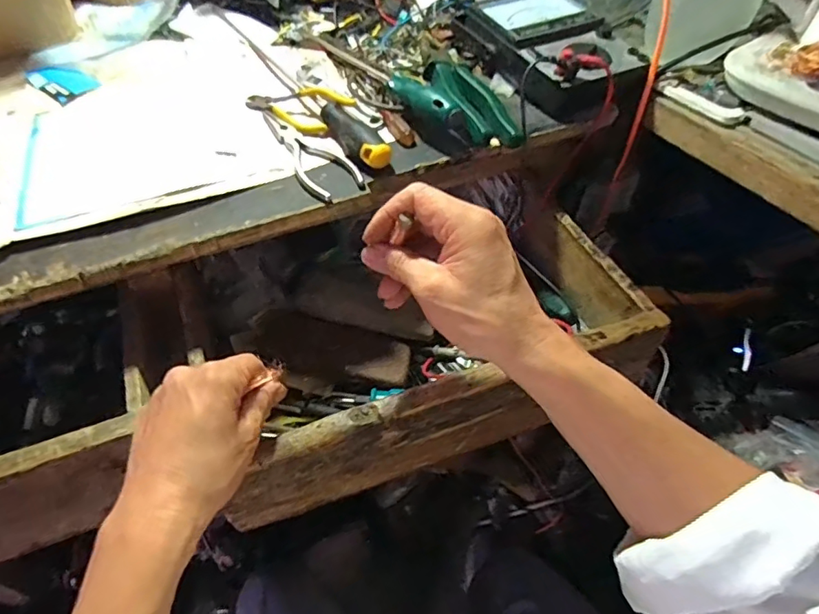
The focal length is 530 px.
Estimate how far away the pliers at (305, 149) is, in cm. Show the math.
Edge pixels: (264, 121), (367, 182)
Real size across the line of sight ≈ 11.1 cm
Size in the image = sqrt((367 - 264)^2 + (182 - 121)^2) = 120 px
Depth = focal length * real size / size in the image = 530 * 11.1 / 120 = 49.0 cm
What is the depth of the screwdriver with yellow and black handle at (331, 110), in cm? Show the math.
Edge pixels: (209, 7), (390, 169)
Real size across the line of sight ≈ 25.8 cm
Size in the image = sqrt((390 - 209)^2 + (169 - 7)^2) = 243 px
Depth = focal length * real size / size in the image = 530 * 25.8 / 243 = 56.3 cm
